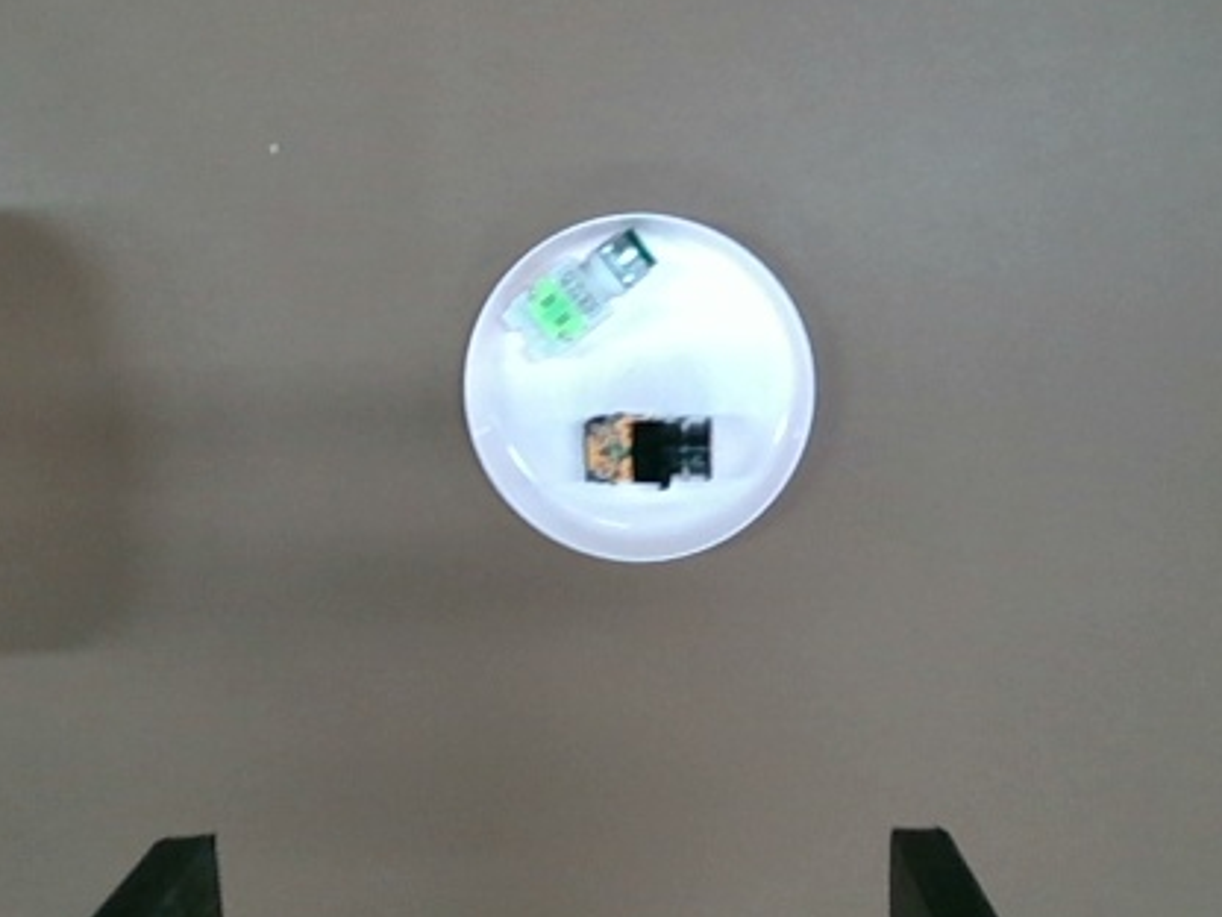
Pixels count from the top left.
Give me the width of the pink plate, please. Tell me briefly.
Somewhere near 187 mm.
